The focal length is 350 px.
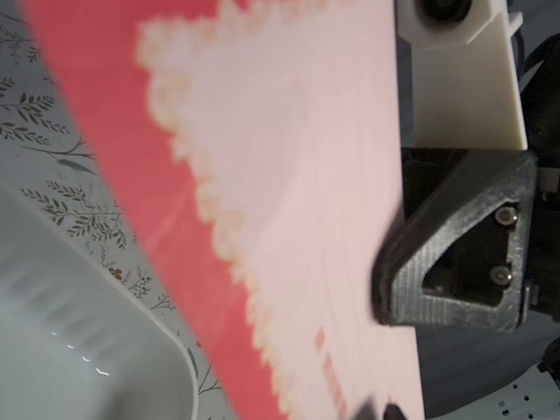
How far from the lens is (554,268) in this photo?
0.123 m

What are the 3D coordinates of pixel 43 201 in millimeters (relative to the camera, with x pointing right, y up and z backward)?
(-200, 6, -342)

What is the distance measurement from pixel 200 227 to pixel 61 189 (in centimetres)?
37.2

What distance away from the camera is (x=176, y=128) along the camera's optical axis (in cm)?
4.0

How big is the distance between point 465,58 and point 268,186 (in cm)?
11.2

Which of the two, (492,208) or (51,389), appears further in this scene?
(51,389)

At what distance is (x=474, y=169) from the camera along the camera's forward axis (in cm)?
11.0

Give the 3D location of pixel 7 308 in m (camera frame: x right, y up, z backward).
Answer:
(-0.184, -0.065, -0.274)

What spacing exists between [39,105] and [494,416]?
1.967 feet

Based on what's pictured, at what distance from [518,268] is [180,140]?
0.390ft

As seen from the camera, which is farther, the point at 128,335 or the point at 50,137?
the point at 50,137

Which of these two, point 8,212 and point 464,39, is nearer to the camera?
point 464,39

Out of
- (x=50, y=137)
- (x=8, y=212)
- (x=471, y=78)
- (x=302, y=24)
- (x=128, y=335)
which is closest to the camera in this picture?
(x=302, y=24)

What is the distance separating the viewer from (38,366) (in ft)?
0.882

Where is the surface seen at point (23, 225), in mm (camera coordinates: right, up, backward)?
(-163, -10, -257)

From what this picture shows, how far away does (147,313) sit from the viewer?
280mm

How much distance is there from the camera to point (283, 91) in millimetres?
48

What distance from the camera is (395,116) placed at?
8.3cm

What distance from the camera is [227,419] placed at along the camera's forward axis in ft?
1.303

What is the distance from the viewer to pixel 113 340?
284 millimetres

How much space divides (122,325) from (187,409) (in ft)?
0.264

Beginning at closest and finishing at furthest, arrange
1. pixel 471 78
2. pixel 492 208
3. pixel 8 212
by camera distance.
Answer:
pixel 492 208 → pixel 471 78 → pixel 8 212

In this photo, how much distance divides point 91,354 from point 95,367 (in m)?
0.012
